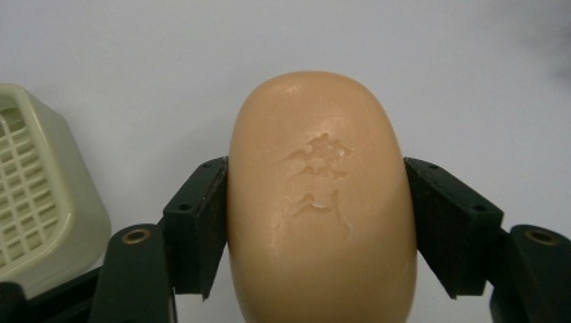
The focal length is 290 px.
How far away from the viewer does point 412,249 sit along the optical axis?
82 mm

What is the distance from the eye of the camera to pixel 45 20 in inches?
9.61

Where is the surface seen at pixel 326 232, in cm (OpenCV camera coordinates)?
(1.0, 1.8, 7.4)

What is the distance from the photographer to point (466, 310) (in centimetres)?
15.6

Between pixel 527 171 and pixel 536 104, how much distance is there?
0.060 m

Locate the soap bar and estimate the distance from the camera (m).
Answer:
[321, 202], 0.076 m

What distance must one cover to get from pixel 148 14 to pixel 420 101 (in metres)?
0.235

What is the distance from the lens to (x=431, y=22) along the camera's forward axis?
0.821ft

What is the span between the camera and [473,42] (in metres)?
0.241

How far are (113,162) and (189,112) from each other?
59 millimetres

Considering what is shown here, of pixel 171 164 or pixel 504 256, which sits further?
pixel 171 164

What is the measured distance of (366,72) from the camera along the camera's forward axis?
22.5 centimetres

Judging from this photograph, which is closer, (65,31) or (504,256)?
(504,256)

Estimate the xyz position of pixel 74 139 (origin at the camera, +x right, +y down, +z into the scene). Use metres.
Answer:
(-0.144, -0.015, 0.198)

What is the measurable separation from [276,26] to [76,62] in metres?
0.161

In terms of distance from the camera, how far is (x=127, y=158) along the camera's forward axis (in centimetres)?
19.2

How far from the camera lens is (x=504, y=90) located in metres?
0.220

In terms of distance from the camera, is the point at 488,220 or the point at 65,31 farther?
the point at 65,31
